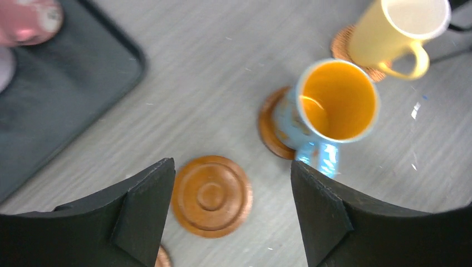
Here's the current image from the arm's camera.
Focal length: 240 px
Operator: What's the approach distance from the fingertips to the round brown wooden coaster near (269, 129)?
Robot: 14.6 cm
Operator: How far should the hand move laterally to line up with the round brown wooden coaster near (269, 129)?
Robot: right: 5.0 cm
